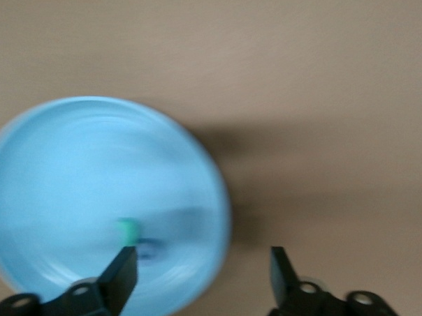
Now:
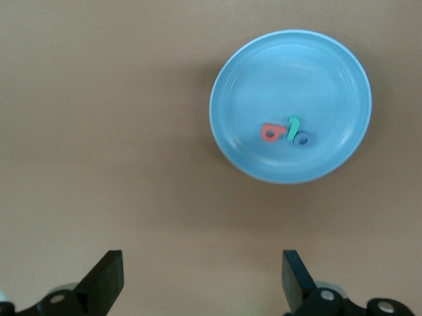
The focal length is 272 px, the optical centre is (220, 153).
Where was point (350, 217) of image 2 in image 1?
out of view
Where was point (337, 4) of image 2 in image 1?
[158, 63]
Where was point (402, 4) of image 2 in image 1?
[243, 62]
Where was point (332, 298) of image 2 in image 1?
on the gripper
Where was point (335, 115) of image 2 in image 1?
[185, 213]
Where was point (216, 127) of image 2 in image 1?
[2, 244]
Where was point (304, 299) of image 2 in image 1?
on the gripper
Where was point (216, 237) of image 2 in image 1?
out of view
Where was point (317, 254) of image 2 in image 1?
out of view
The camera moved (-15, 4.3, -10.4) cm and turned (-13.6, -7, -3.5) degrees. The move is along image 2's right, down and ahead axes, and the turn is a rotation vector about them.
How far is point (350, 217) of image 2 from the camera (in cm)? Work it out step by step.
Same point in image 1: out of view, so can't triangulate
Depth by eye ≈ 41.3 cm
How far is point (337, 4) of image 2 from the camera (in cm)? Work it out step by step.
Same point in image 1: (158, 63)
Lens distortion: small
With the camera's turn undone = (158, 63) rotated by (13.6, 7, 3.5) degrees = (195, -17)
Disparity in x = 195 - 337 = -142 px
Pixels from centre = 195 - 220 = -25 px
Depth = (focal length * move right - pixels from centre * move ahead) / disparity = (272 * (-15) - (-25) * (-10.4)) / (-142) = (-4080 - 260) / (-142) = -4340 / (-142) = 30.6 cm
